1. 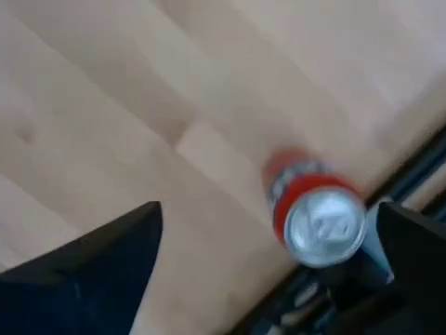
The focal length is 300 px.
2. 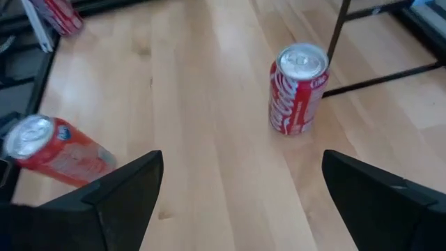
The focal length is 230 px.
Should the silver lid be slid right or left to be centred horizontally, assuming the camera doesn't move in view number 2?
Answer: Left.
